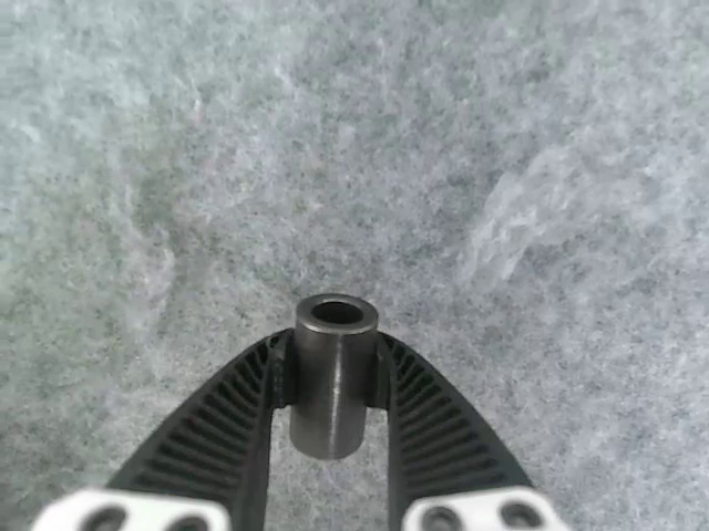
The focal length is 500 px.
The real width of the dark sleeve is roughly 1.8 cm.
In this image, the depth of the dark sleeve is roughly 11.2 cm.
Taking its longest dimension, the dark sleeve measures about 3.9 cm.
